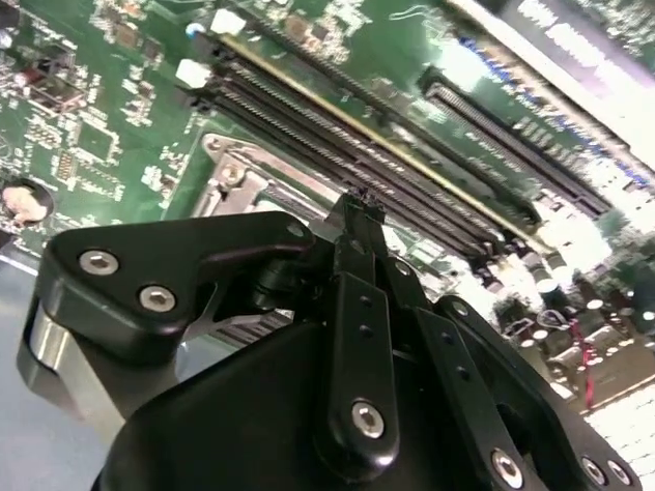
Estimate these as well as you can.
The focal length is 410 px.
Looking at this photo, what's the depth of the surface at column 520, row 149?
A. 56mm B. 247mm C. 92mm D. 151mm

D

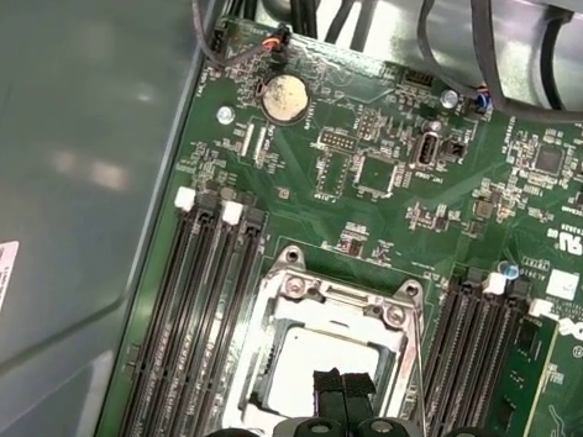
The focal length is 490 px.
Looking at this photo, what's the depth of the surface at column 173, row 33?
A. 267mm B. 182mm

B

